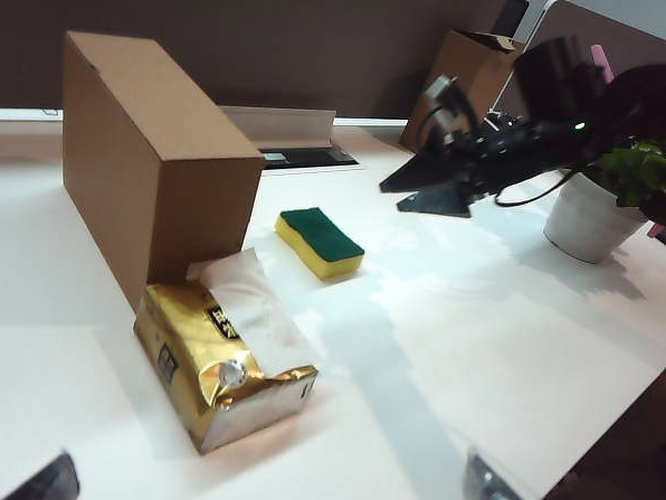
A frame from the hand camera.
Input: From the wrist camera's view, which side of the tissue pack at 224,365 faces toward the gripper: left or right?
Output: right
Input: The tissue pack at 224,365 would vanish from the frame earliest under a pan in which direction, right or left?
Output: right
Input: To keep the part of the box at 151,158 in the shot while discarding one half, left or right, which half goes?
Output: right
